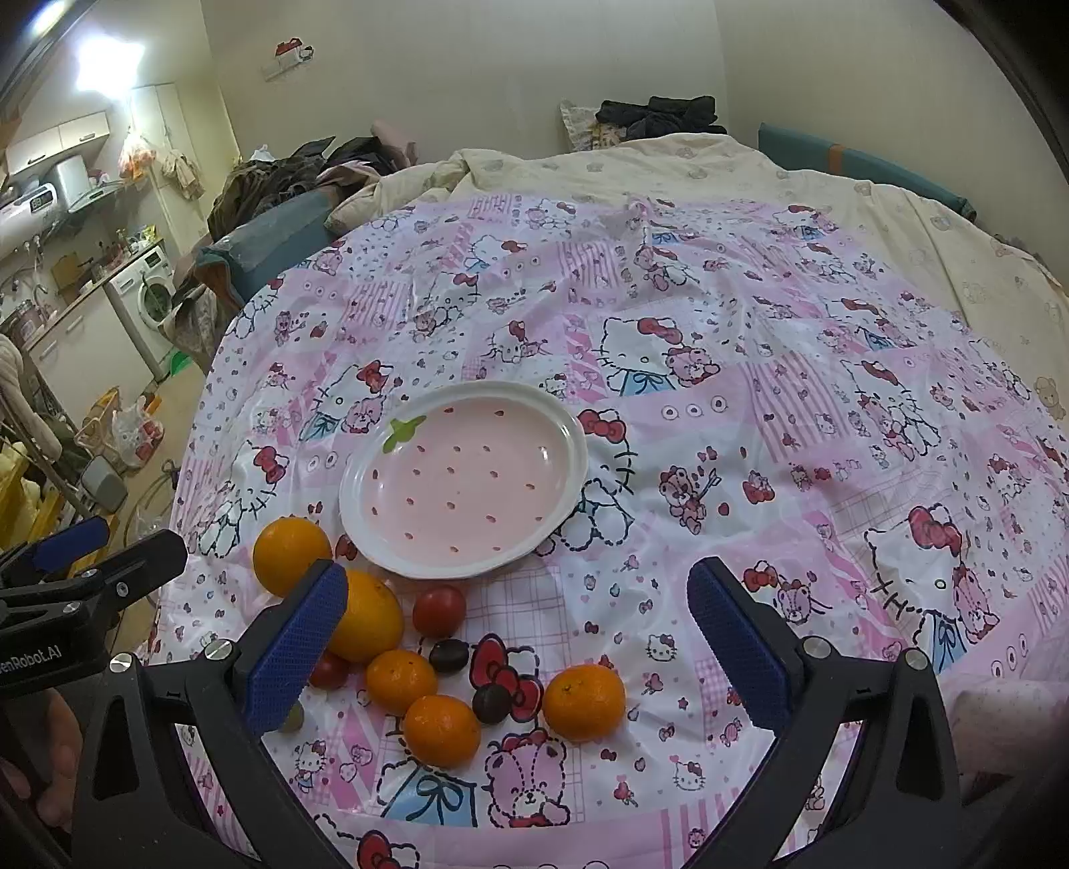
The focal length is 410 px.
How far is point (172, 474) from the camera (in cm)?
121.4
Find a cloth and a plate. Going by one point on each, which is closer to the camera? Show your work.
Cloth: pixel (662, 115), depth ≈ 107.9 cm
Plate: pixel (462, 484), depth ≈ 33.5 cm
Depths: 33.5 < 107.9
Closer to the camera: plate
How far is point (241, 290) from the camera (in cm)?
48.3
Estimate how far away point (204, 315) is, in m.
0.670
